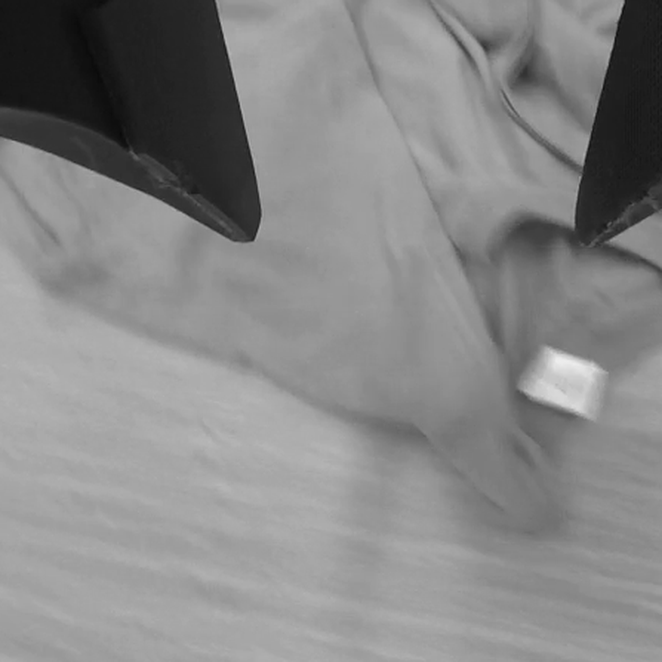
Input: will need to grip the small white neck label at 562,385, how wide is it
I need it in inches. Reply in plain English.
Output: About 1.5 in, judging by the image.
